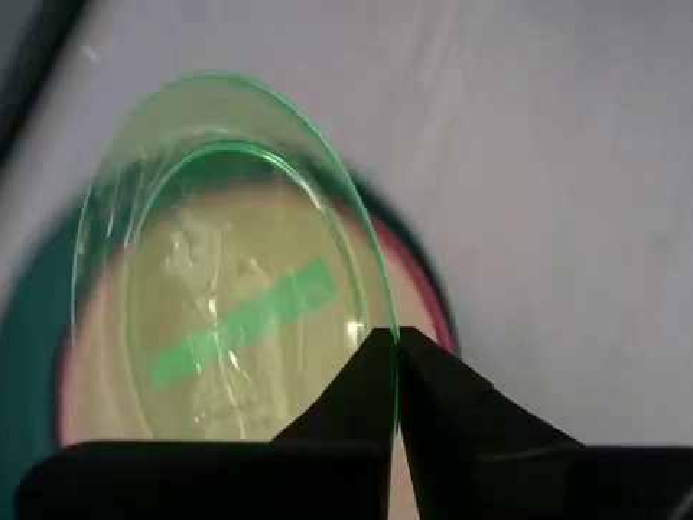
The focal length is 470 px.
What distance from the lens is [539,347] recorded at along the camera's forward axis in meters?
0.23

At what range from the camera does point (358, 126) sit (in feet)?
0.92

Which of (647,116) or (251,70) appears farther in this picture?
(251,70)

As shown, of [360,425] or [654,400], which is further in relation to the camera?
[654,400]

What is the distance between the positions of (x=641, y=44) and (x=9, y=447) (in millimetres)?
434

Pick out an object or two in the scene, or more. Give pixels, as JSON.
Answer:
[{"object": "green plate", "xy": [236, 260]}]

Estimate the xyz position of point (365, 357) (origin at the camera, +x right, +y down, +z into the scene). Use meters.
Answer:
(0.004, 0.018, 0.086)

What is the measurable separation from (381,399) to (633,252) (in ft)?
0.71

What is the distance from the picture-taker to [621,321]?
0.750 ft

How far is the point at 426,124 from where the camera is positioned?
27.2 centimetres

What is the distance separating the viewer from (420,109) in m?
0.27

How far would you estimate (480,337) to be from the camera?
24.0 centimetres

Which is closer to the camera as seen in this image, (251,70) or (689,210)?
(689,210)

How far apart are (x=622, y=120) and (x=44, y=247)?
355 mm

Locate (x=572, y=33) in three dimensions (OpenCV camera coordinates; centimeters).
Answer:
(12.9, -12.9, 26.6)

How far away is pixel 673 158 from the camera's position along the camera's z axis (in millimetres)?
241

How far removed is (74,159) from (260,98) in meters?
0.14

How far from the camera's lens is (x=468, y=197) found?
0.26 m
